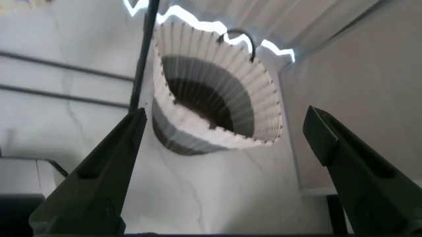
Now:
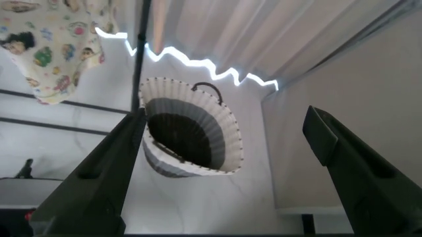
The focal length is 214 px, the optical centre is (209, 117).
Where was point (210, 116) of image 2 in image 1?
[235, 79]
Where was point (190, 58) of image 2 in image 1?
[199, 20]
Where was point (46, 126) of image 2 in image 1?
[29, 93]
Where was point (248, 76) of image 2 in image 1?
[262, 44]
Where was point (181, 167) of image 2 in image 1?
[206, 137]
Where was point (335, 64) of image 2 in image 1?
[376, 21]
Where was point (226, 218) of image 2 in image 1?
[248, 201]
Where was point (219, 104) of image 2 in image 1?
[251, 60]
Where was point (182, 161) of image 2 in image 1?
[212, 126]
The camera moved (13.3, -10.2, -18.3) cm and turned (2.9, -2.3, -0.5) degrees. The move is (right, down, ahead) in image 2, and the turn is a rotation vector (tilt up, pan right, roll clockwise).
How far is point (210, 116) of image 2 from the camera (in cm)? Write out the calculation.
Match in image 1: (235, 79)
Lens distortion: small
Corrected for the turn = (235, 79) rotated by (-2.9, 2.3, 0.5) degrees = (244, 90)
Disparity in x = 244 - 210 = 34 px
Pixels from centre = 244 - 209 = 35 px
Depth = (focal length * move right - pixels from centre * move ahead) / disparity = (214 * 13.3 - 35 * (-18.3)) / 34 = (2846.2 - (-640.5)) / 34 = 3486.7 / 34 = 102.5 cm
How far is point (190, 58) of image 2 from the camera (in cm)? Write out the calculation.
Match in image 1: (199, 20)
Lens distortion: small
Corrected for the turn = (199, 20) rotated by (-2.9, 2.3, 0.5) degrees = (209, 33)
Disparity in y = 33 - 58 = -25 px
Pixels from centre = 33 - 117 = -84 px
Depth = (focal length * move down - pixels from centre * move ahead) / disparity = (214 * (-10.2) - (-84) * (-18.3)) / (-25) = (-2182.8 - 1537.2) / (-25) = -3720 / (-25) = 148.8 cm
